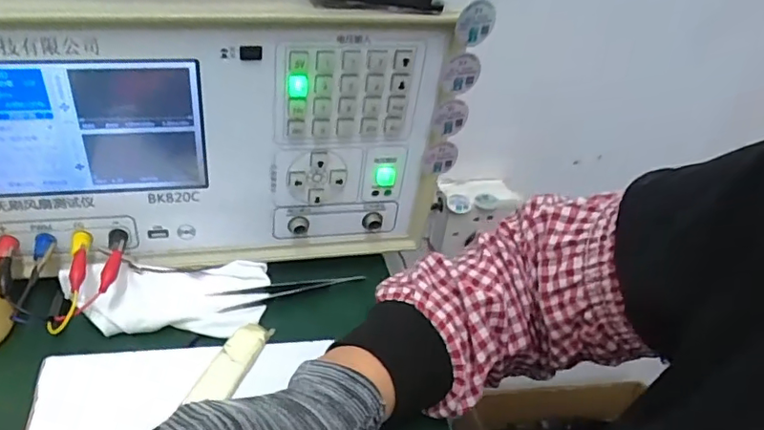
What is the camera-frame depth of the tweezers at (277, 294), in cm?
42.1
